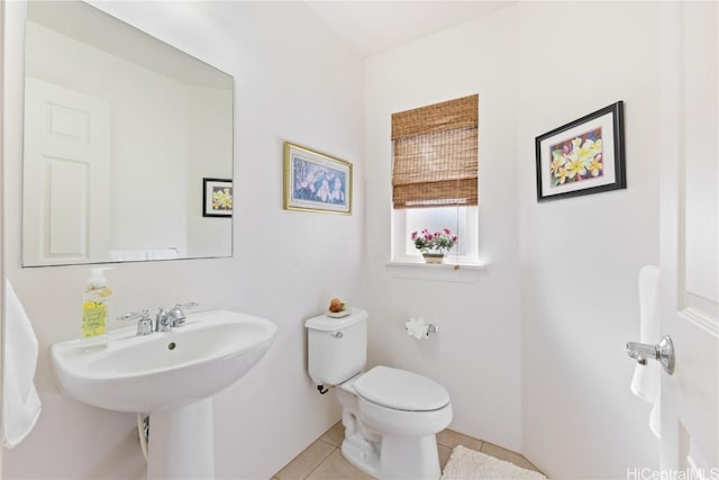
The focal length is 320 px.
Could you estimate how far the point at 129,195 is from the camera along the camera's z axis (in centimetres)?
108

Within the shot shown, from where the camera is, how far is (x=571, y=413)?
141cm

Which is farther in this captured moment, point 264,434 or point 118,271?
point 264,434

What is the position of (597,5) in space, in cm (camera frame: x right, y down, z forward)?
(95, -94, 126)

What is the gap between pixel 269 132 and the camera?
1546 millimetres

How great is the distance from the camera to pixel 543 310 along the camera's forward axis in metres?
1.58

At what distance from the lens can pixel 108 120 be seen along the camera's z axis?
1026 mm

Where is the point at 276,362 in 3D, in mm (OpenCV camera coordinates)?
(-417, 619, 1595)

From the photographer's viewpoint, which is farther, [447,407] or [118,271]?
[447,407]

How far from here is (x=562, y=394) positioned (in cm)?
146

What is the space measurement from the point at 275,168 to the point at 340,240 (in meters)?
0.66

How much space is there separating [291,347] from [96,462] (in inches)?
33.3

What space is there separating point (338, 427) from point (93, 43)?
2.16 meters

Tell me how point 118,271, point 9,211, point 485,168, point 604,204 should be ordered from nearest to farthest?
1. point 9,211
2. point 118,271
3. point 604,204
4. point 485,168

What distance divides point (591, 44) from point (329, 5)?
1.32m

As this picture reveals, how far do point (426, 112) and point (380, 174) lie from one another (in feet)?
1.63

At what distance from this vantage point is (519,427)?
1763 mm

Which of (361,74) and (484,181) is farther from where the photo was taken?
(361,74)

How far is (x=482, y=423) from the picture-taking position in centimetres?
187

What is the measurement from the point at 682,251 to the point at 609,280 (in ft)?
2.64

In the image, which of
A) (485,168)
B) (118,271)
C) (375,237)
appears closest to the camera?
(118,271)

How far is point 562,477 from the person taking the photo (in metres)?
1.46

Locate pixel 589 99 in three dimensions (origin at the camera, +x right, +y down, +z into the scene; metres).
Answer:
(0.96, -0.59, 1.32)
